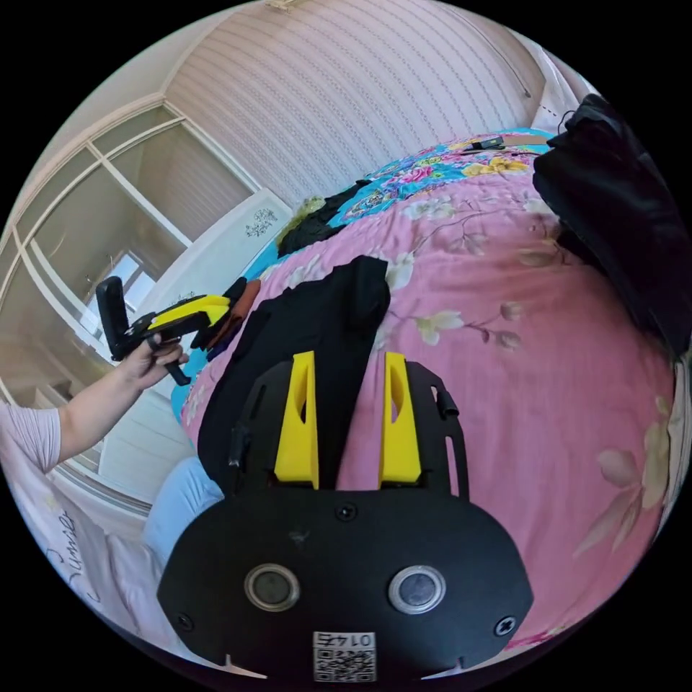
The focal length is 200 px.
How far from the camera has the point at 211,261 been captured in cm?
121.4

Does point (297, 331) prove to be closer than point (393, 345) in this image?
No

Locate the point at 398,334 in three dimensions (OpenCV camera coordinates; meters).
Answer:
(0.066, -0.025, 0.253)

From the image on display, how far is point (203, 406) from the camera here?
550 millimetres

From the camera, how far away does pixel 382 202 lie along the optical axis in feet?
2.10

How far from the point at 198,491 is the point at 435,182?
48.92 inches

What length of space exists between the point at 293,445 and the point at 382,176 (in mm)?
1461

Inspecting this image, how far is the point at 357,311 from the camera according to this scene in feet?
0.95

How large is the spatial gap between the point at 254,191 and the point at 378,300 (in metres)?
2.28

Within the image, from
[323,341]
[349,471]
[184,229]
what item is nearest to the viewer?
[349,471]

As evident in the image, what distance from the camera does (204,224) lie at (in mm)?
1278

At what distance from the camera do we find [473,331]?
193 mm

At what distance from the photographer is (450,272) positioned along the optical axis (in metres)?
0.26

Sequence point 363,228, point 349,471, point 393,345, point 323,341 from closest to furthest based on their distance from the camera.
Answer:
point 349,471
point 393,345
point 323,341
point 363,228

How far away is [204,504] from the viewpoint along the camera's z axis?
1.332 feet

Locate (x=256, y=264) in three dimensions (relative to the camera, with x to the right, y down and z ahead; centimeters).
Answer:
(-67.8, -66.0, 134.6)

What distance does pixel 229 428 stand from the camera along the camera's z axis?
381 mm

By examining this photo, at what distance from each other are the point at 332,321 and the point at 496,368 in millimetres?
273

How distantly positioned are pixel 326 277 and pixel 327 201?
3.495 ft

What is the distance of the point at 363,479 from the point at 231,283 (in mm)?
1581

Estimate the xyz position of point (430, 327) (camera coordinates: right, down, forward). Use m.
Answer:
(0.099, -0.031, 0.229)

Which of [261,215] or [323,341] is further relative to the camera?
[261,215]

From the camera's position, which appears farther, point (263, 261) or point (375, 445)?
point (263, 261)
